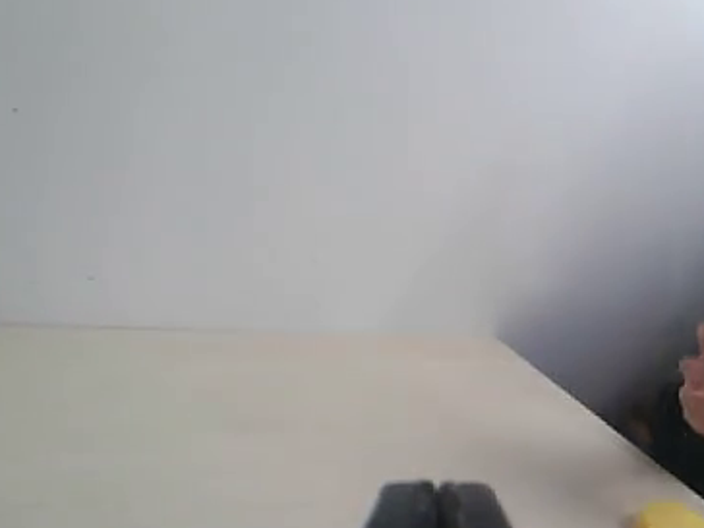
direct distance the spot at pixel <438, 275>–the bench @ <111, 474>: 479 millimeters
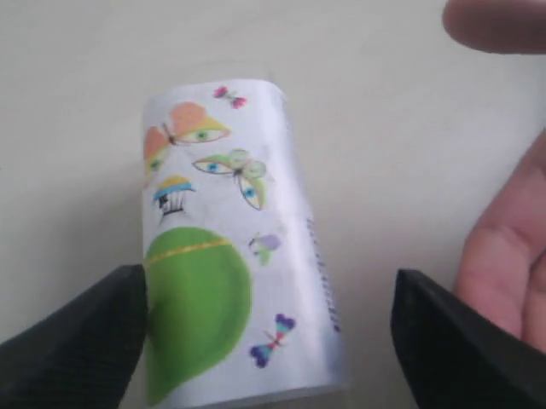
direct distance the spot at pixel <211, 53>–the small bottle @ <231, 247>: 170 millimeters
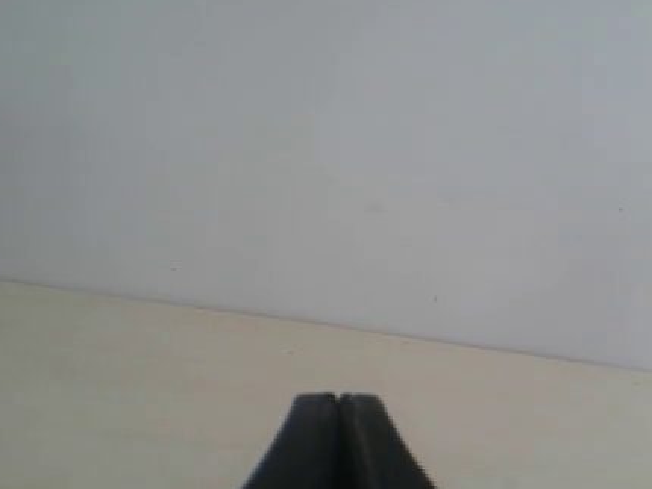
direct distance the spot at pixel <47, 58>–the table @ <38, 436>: 302 millimeters
